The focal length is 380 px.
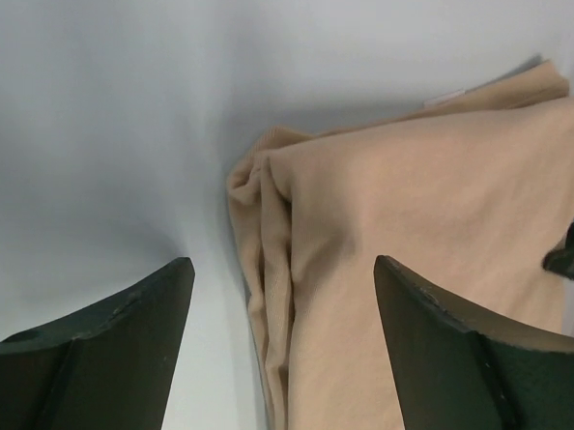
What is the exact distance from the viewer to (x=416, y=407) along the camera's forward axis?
0.103 m

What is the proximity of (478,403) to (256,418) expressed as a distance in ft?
0.539

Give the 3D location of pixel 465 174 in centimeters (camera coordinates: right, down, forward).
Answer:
(8.7, -2.0, 18.3)

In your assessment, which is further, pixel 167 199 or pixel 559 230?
pixel 559 230

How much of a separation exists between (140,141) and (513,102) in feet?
0.663

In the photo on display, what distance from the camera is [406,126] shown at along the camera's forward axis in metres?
0.160

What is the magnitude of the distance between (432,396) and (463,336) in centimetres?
2.6

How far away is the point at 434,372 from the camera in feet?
0.300

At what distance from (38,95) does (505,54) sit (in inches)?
8.79

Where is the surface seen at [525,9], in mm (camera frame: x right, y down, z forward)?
(129, -111, 202)

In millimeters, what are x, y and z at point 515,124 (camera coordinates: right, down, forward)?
(116, -46, 190)

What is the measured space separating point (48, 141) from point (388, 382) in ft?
0.654

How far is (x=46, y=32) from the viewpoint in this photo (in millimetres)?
108

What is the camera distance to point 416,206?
0.564ft

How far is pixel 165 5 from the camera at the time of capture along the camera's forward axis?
0.395ft

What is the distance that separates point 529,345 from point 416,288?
4.3 cm

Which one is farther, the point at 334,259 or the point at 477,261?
the point at 477,261

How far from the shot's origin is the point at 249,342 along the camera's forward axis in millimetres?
184

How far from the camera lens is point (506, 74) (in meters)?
0.212

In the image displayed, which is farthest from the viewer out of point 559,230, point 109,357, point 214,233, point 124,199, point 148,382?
point 559,230

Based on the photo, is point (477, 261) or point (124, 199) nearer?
point (124, 199)

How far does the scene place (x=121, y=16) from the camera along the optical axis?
0.379 ft

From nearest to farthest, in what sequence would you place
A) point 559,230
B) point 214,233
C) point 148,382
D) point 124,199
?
point 148,382, point 124,199, point 214,233, point 559,230
